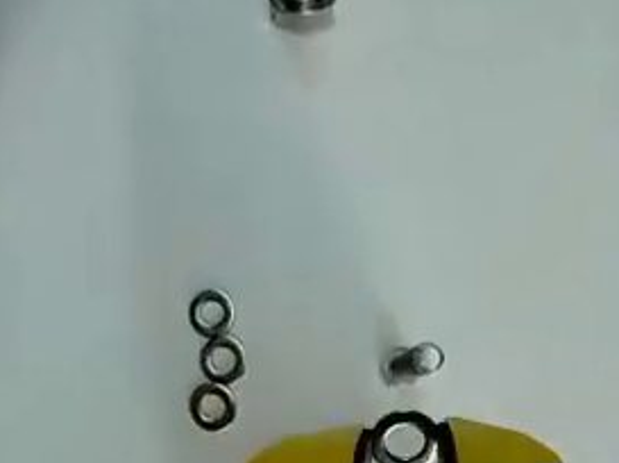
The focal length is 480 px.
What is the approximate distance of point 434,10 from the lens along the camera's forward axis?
24.7 cm

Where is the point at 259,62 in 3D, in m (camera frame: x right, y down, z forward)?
(-0.028, -0.087, 0.238)

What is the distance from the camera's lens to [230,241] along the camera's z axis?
0.682ft

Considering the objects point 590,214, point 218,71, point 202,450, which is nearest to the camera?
point 202,450

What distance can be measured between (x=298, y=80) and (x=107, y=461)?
0.20 meters

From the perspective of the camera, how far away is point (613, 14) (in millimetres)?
247

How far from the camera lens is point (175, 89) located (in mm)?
235

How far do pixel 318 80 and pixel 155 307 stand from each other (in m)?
0.13

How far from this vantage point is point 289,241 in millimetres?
207

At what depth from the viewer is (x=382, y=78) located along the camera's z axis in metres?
0.23

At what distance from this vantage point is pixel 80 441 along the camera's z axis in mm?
182

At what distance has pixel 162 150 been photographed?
8.82 inches

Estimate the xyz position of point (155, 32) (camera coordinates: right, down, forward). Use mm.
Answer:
(-92, -111, 249)

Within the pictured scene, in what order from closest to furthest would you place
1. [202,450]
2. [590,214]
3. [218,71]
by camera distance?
[202,450] < [590,214] < [218,71]

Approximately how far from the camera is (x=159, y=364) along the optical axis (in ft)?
0.63

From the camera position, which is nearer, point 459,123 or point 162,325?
point 162,325

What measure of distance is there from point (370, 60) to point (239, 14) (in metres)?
0.08

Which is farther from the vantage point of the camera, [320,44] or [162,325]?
[320,44]

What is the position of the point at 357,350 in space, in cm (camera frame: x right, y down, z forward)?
(1.9, 4.9, 19.1)

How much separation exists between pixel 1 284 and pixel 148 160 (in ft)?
0.33

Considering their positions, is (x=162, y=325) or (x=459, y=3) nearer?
(x=162, y=325)

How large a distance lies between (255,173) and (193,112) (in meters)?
0.05

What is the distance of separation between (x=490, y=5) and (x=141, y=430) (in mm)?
290
